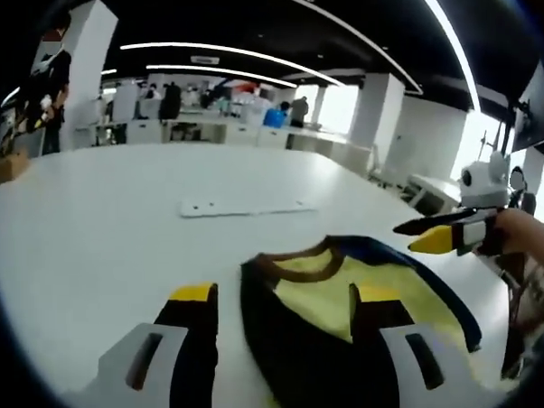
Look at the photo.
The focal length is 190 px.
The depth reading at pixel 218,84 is 4.80 metres.
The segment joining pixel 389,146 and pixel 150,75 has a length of 6.81 metres.
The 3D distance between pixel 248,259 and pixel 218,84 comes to 6.05 metres.
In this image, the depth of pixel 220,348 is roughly 0.14 metres.
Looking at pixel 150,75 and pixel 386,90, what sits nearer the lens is pixel 386,90.
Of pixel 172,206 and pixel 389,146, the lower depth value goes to pixel 172,206.
